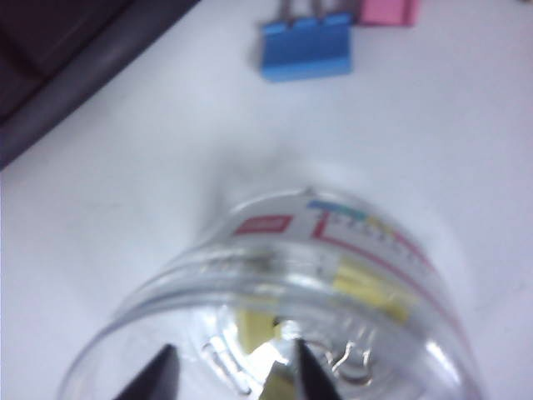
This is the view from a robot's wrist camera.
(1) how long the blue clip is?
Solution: 0.025 m
